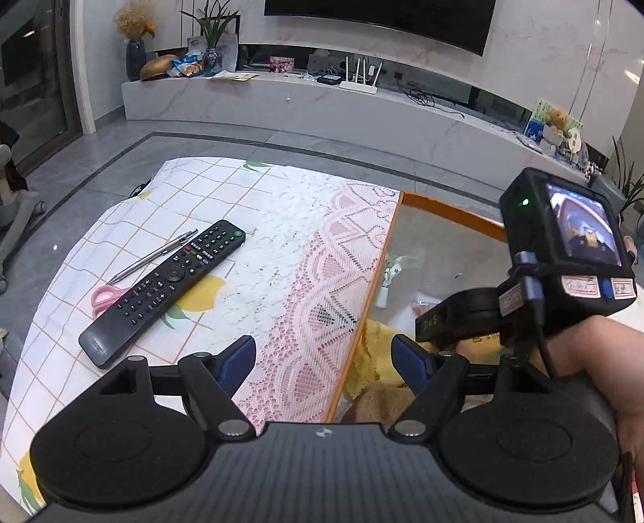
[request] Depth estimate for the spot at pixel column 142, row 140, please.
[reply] about 1419 millimetres
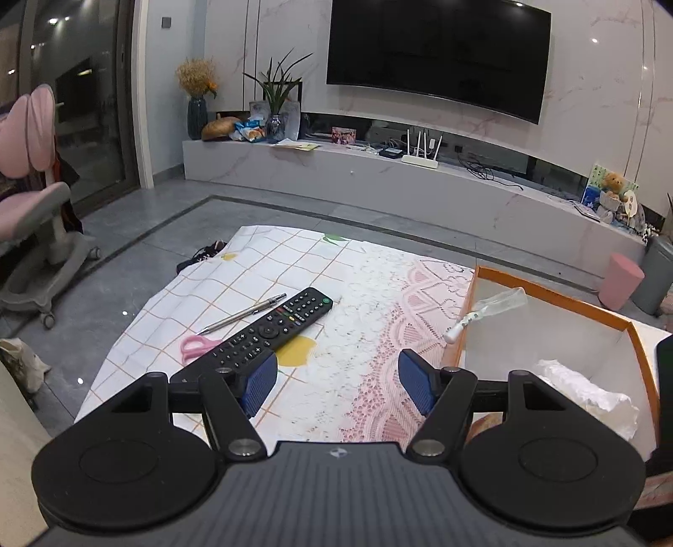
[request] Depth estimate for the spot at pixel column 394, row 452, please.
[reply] about 59 millimetres
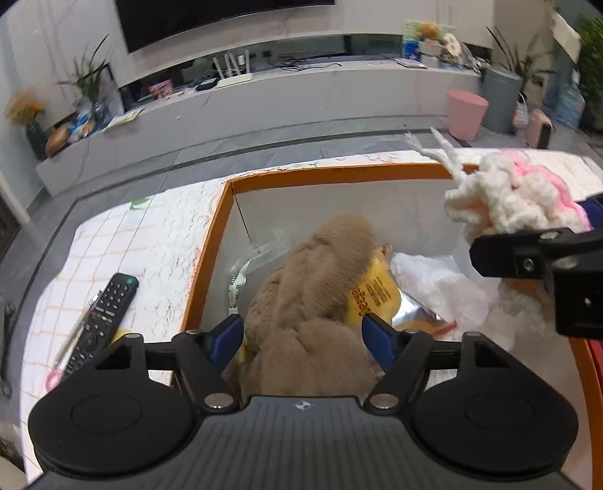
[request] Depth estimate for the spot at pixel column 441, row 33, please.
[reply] about 1203 millimetres
